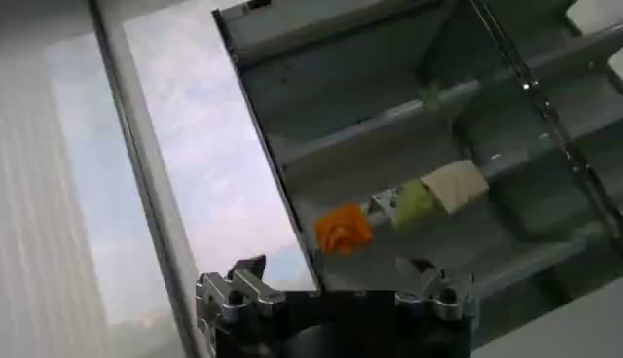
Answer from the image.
<question>Pick the farther one: pixel (529, 254) or pixel (73, 261).</question>
<answer>pixel (73, 261)</answer>
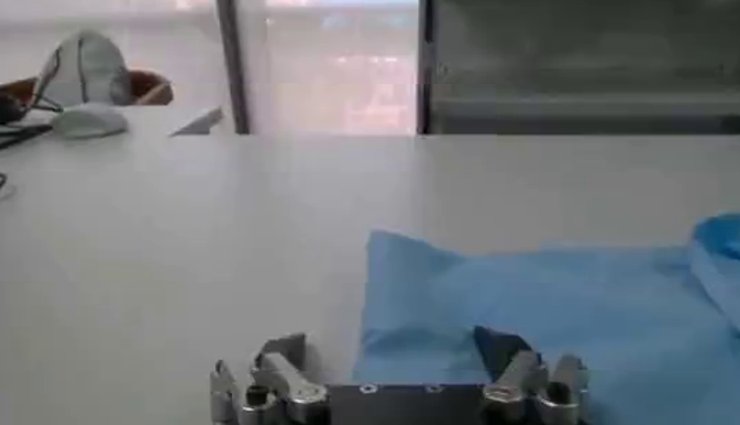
<question>Pick the farther one: pixel (3, 173) or pixel (739, 84).</question>
<answer>pixel (739, 84)</answer>
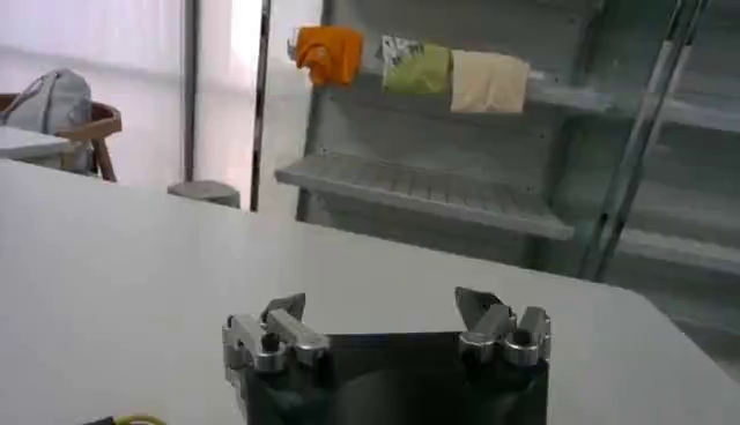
<question>Pick the farther one: pixel (427, 82) or pixel (102, 281).</question>
<answer>pixel (427, 82)</answer>
